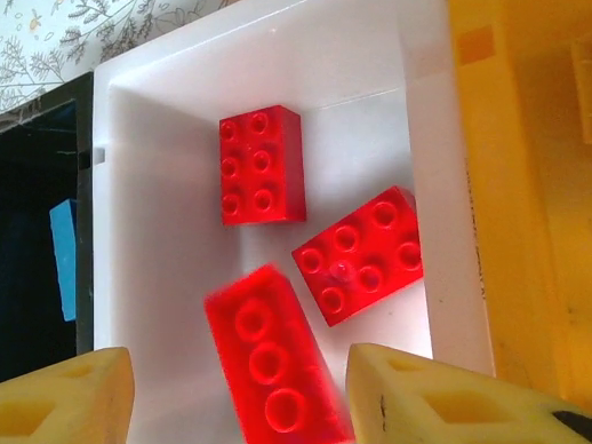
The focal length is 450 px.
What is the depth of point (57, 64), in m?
0.33
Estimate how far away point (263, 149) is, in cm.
18.6
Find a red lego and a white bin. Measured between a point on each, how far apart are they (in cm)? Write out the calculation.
Red lego: pixel (290, 407), depth ≈ 14.4 cm
White bin: pixel (343, 44), depth ≈ 13.7 cm
Difference across the image ≈ 11.6 cm
Depth difference = 14.4 - 13.7 = 0.7 cm
Distance = √(difference across the image² + depth difference²) = √(11.6² + 0.7²) = 11.6 cm
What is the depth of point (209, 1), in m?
0.24
